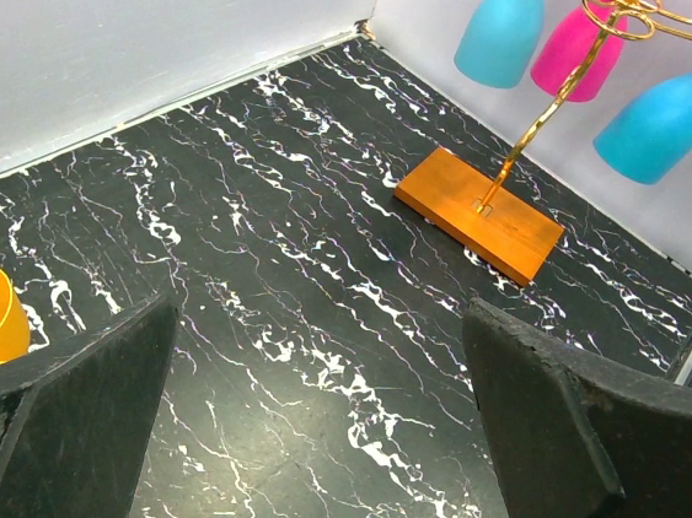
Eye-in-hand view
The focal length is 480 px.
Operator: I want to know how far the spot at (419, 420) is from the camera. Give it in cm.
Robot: 50 centimeters
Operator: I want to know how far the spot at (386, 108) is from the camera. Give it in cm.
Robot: 78 centimeters
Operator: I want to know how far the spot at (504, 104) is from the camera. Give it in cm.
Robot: 81 centimeters
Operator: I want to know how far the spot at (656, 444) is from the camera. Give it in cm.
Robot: 7 centimeters
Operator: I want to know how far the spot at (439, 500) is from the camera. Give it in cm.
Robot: 46 centimeters
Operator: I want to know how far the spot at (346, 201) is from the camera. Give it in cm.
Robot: 64 centimeters
